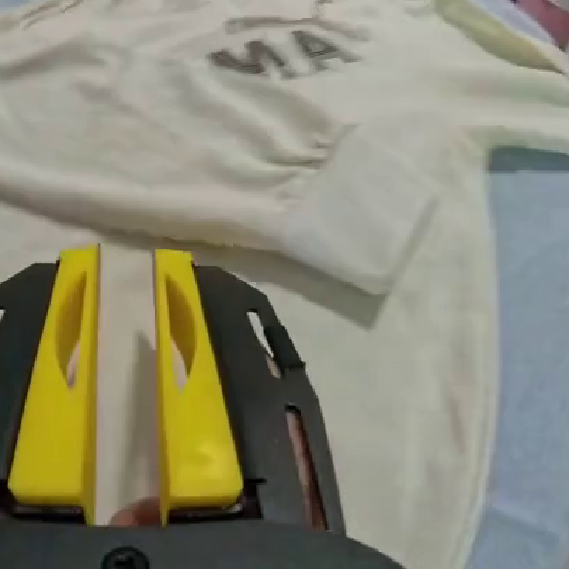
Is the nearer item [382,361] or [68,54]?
[382,361]

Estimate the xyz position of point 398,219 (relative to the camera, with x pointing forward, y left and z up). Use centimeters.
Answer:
(22.3, -6.5, 3.5)

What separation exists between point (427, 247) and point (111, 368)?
0.185 meters

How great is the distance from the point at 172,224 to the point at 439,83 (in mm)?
235

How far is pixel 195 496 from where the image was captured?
62 mm

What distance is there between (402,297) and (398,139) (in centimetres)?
11.0

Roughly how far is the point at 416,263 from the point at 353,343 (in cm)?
5.9

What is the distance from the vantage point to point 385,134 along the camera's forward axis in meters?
0.258

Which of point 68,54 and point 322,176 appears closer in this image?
point 322,176

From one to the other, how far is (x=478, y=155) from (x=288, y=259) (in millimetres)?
151

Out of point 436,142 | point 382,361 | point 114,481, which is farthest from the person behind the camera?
point 436,142

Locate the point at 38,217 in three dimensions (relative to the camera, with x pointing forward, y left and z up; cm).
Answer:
(22.5, 16.2, 4.7)

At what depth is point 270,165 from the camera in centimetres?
24.0

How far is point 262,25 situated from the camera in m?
0.325

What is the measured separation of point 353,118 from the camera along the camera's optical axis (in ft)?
0.864

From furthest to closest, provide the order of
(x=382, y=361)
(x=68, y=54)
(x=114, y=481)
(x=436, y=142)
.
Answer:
(x=68, y=54), (x=436, y=142), (x=382, y=361), (x=114, y=481)

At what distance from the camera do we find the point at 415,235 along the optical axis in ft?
0.728

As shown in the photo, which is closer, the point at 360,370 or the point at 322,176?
the point at 360,370

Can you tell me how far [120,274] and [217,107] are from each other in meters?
0.142

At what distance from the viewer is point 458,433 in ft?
0.593

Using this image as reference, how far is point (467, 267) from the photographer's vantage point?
8.62 inches

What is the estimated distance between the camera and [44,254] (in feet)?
0.696

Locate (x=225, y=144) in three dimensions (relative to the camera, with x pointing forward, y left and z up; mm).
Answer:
(247, 35, 91)
